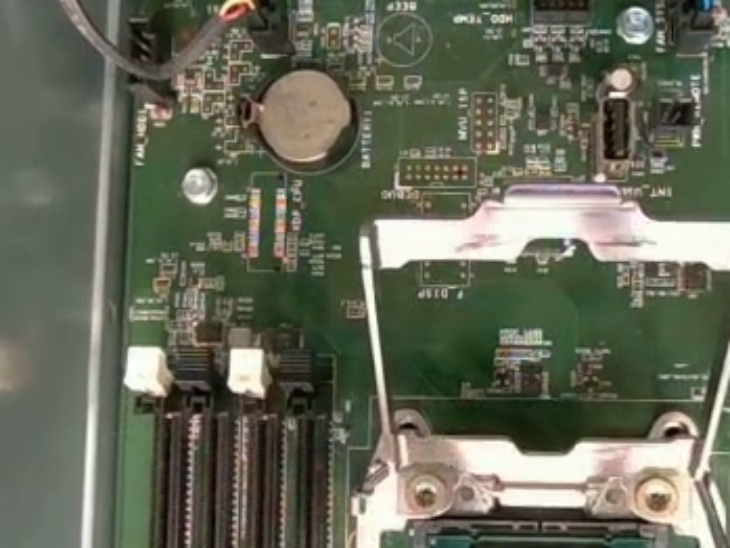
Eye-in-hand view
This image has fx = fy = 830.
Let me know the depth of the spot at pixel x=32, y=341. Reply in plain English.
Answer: About 16.0 cm.
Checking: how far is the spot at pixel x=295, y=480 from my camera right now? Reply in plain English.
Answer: Depth: 17.3 cm.
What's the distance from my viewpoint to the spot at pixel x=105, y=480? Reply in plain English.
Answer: Estimated at 17.9 cm.
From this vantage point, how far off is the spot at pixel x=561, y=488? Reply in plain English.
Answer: It's roughly 16.0 cm from the lens.
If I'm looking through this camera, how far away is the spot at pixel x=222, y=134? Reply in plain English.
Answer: 18.8 cm, roughly.
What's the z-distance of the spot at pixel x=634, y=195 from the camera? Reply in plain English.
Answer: It's 17.0 cm away.
